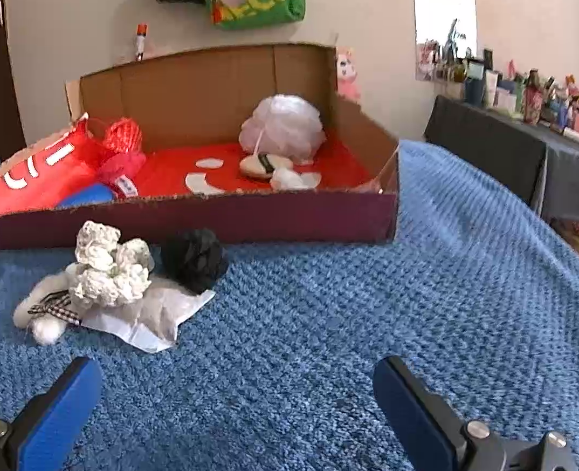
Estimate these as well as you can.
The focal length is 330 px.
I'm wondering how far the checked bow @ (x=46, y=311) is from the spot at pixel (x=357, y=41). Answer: 1.273m
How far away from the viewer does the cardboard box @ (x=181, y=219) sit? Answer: 0.201m
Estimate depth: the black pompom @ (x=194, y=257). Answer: 0.168m
